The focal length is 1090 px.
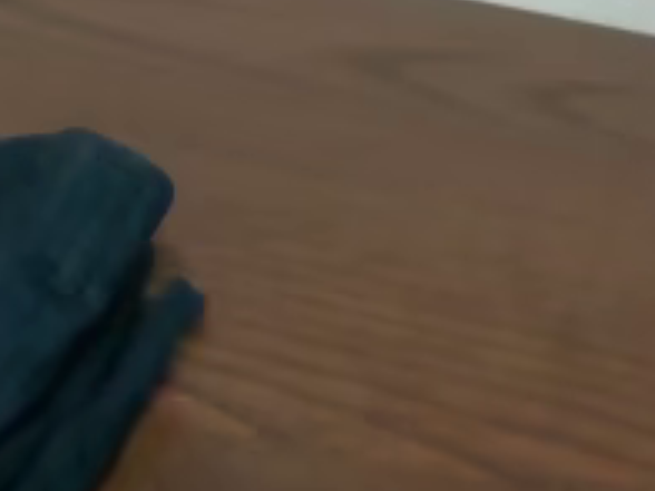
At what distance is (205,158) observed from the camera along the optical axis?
0.442 meters

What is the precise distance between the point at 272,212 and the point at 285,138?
0.054 meters

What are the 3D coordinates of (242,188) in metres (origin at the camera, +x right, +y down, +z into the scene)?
(-0.032, -0.023, 0.430)

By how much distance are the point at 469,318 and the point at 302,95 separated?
158mm

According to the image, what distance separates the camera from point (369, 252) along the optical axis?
1.333ft

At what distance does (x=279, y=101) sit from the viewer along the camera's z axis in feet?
1.595

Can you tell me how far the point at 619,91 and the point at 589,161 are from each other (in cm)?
7.7

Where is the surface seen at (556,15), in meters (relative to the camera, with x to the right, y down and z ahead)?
(0.131, -0.131, 0.602)

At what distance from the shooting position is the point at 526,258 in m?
0.417

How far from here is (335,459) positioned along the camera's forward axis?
1.070 ft

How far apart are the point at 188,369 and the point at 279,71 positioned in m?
0.202

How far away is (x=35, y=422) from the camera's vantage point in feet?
0.954

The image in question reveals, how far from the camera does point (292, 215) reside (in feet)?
1.377

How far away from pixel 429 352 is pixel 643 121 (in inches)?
8.44

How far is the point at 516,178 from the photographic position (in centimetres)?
46.0

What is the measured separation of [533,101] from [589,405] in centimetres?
20.2

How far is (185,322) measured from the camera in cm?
34.5

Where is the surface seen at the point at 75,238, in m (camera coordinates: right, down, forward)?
(-0.069, -0.003, 0.309)
